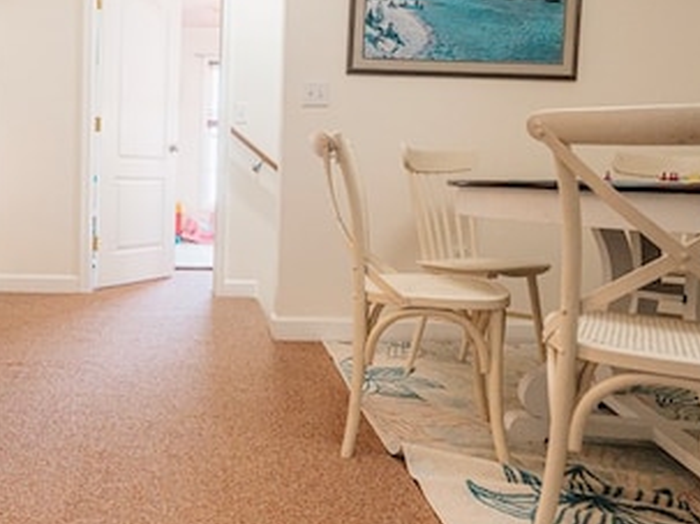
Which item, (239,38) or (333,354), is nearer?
(333,354)

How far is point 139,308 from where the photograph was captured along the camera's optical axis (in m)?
3.35

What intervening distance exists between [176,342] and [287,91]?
1248 mm

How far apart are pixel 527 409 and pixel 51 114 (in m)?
3.04

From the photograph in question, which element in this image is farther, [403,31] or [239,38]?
[239,38]

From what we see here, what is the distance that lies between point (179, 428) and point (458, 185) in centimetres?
107

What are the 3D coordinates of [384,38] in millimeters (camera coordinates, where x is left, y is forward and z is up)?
(-134, 2878, 1028)

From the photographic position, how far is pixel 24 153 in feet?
11.2

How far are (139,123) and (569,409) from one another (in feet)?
11.6

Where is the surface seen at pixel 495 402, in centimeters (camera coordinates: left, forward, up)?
(-35, 174, -36)

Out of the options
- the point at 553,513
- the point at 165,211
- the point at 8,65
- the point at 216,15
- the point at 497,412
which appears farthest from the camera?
the point at 216,15

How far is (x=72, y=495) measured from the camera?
134 cm

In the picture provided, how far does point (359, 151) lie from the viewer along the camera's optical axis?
2.91 meters

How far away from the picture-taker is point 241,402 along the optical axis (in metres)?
2.03

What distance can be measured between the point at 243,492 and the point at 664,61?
287 centimetres

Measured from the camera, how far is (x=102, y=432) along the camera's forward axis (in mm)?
1678

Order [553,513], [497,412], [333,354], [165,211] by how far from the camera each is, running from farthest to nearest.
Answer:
[165,211] > [333,354] > [497,412] > [553,513]

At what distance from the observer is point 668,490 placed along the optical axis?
1.73 meters

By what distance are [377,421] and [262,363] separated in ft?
2.26

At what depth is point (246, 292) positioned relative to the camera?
12.7ft

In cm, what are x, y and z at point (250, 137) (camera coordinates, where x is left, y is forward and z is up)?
(63, 373, 77)

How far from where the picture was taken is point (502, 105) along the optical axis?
306cm

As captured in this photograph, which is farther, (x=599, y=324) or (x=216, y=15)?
(x=216, y=15)
